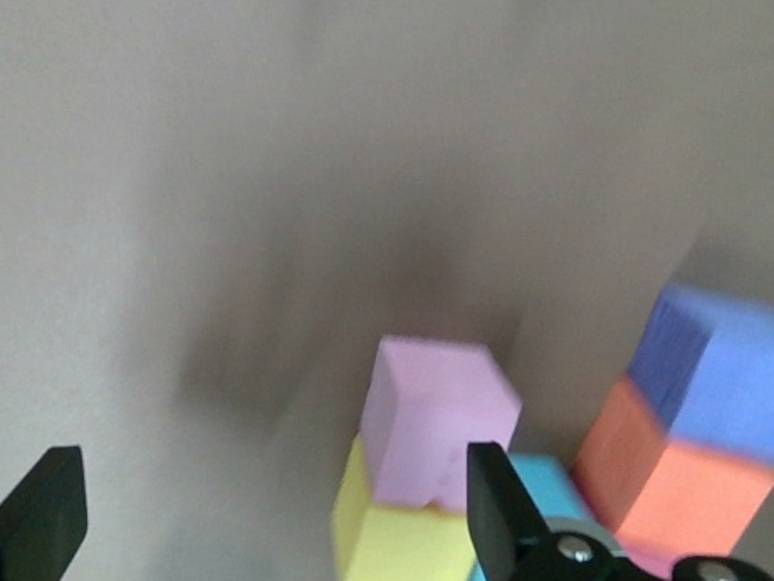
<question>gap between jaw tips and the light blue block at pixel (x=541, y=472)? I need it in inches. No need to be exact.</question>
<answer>11 in.</answer>
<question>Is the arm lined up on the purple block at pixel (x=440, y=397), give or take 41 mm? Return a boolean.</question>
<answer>False</answer>
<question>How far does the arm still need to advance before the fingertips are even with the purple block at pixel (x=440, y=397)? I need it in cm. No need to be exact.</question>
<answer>14 cm.</answer>
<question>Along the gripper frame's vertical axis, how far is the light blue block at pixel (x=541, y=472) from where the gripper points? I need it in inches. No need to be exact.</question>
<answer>Down 4 in.</answer>
